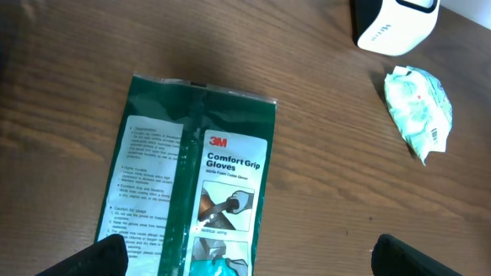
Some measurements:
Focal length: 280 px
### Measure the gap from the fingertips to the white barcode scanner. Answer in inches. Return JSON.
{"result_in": 13.9}

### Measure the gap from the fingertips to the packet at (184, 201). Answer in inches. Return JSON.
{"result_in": 5.7}

